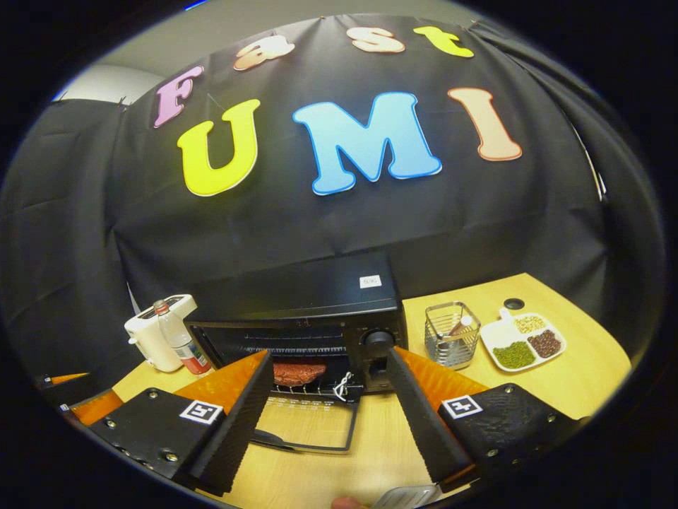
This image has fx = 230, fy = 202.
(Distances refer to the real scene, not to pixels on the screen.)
(1) What's the spatial distance between the spot at (248, 176) and the spot at (407, 108)?
Solution: Around 48 centimetres
(2) farther from camera: the spot at (407, 108) or the spot at (184, 135)?
Solution: The spot at (184, 135)
(3) What's the z-distance of the spot at (171, 312) from the camera?
Solution: Around 31 centimetres
(4) From where the camera stands, is the spot at (322, 287) or the spot at (184, 302) closer?
Solution: The spot at (322, 287)
(5) How far from the camera would you say the spot at (248, 176) is?
Solution: Around 56 centimetres
(6) Can you measure the spot at (184, 302) to the spot at (184, 135)?
Solution: Around 62 centimetres
